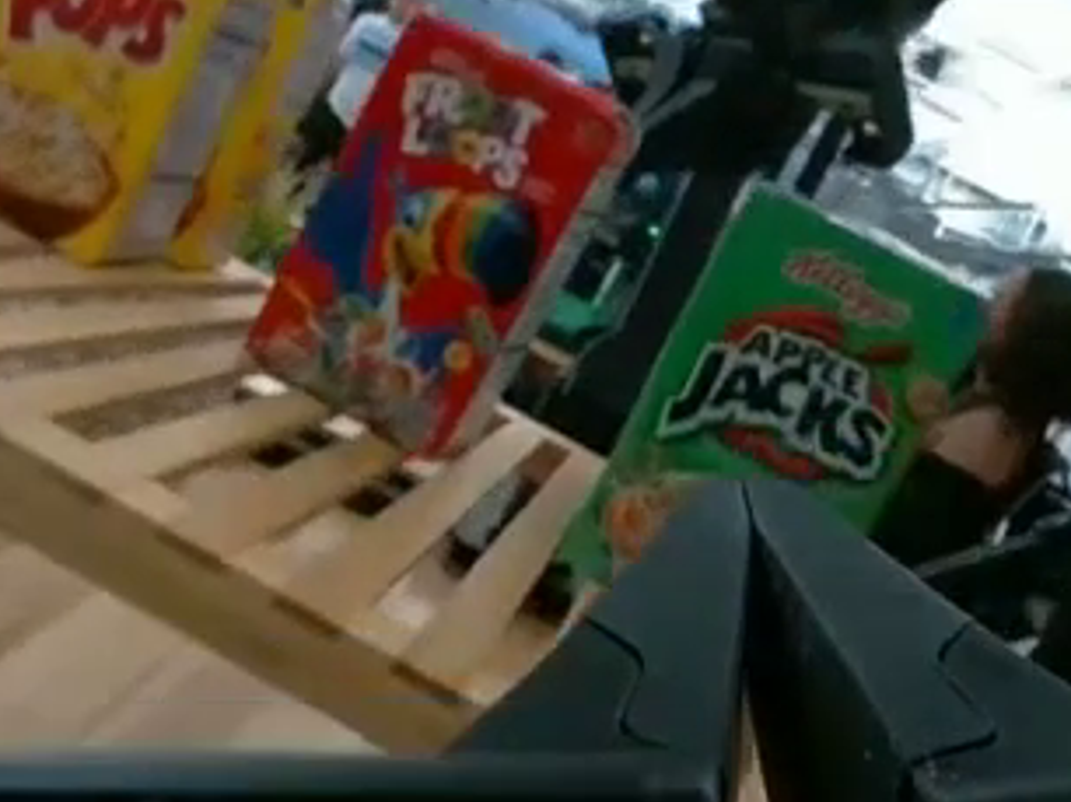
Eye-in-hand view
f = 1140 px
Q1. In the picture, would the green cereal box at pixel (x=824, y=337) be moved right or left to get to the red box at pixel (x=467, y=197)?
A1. Left.

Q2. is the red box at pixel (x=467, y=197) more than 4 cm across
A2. Yes.

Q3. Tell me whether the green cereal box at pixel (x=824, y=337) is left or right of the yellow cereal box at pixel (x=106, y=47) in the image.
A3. Right.

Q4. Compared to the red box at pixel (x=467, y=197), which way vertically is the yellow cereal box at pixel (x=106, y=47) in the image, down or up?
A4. Up.

